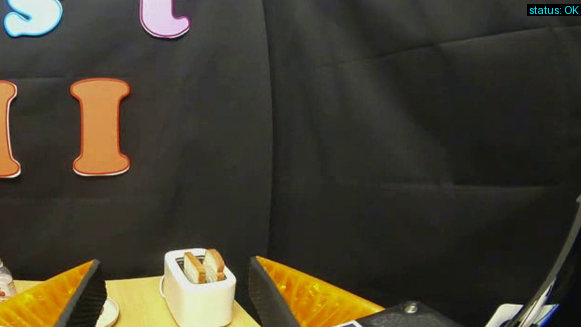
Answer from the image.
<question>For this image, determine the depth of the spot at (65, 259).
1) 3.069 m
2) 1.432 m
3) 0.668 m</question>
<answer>3)</answer>
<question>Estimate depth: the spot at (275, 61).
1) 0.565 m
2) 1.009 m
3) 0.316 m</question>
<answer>2)</answer>
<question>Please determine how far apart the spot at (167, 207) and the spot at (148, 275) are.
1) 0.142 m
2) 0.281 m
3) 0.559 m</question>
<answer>2)</answer>
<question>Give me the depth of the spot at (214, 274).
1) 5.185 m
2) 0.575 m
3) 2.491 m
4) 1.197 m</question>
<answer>2)</answer>
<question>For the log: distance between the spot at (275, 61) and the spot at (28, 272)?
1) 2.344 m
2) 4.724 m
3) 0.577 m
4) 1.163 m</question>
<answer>4)</answer>
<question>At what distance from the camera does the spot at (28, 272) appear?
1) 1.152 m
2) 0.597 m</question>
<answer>2)</answer>
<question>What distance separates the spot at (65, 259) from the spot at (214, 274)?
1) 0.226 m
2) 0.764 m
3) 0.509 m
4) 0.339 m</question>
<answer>3)</answer>
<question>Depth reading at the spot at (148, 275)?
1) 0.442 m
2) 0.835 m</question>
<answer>2)</answer>
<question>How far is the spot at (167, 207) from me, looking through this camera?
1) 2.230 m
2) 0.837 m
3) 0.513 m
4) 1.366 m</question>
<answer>2)</answer>
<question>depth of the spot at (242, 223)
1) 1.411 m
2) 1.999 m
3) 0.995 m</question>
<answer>3)</answer>
